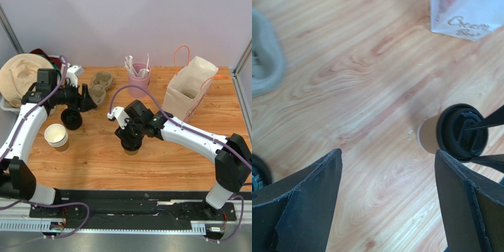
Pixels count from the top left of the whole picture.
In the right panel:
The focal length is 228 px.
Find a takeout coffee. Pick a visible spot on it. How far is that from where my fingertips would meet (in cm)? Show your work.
Where the fingertips would meet: at (387, 157), depth ~ 14.9 cm
Takeout coffee: at (427, 140), depth ~ 37.4 cm
Forward = object depth - fingertip depth = 37.4 - 14.9 = 22.5 cm
Right of the fingertips ~ 6.4 cm
Down from the fingertips ~ 0.1 cm
Straight-line distance = sqrt(forward**2 + right**2 + down**2) = sqrt(22.5**2 + 6.4**2 + 0.1**2) = 23.4 cm
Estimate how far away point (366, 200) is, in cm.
36.8
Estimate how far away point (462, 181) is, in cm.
9.2
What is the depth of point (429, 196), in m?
0.412
